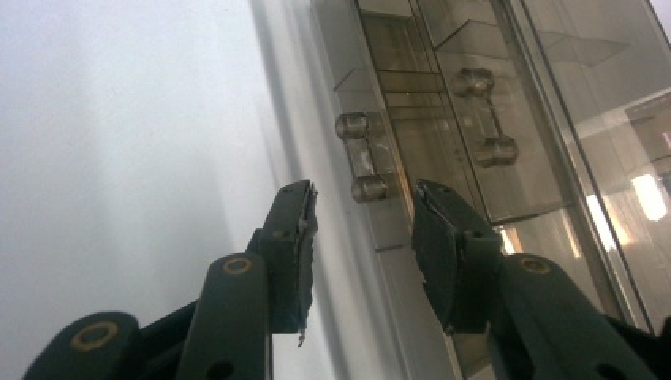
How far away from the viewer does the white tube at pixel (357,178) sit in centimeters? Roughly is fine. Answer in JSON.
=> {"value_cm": null}
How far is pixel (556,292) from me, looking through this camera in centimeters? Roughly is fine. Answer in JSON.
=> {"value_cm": 6}
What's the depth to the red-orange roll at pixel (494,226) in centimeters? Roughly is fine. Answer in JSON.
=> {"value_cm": null}
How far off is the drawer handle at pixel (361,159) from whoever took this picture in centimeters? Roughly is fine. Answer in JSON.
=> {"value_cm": 13}
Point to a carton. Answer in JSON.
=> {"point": null}
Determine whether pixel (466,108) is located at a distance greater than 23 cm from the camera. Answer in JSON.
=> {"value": false}
